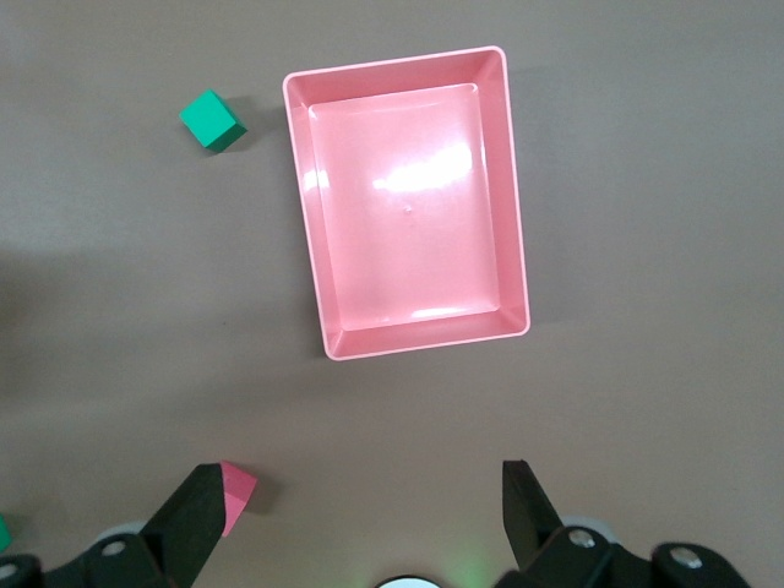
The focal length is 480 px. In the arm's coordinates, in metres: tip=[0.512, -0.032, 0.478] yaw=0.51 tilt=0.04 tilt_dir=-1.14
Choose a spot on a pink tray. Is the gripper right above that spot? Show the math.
Pink tray: pixel (515, 245)
Going straight down, the gripper lands at: (384, 286)
Gap right in the image ~ 0.155 m
Gap up in the image ~ 0.055 m
Image right, in the arm's axes = (cos(yaw), sin(yaw)) = (cos(0.51), sin(0.51)) = (0.873, 0.488)
Image up, in the arm's axes = (-sin(yaw), cos(yaw)) = (-0.488, 0.873)
Move = gap right * image right + gap up * image up = 0.155 * (0.873, 0.488) + 0.055 * (-0.488, 0.873) = (0.108, 0.124) m
New position = tip + move = (0.512, -0.032) + (0.108, 0.124) = (0.620, 0.092) m
Distance to move = sqrt(0.108**2 + 0.124**2) = 0.164 m
Lined up (within 0.02 m)? 0.164 >= 0.02, so no
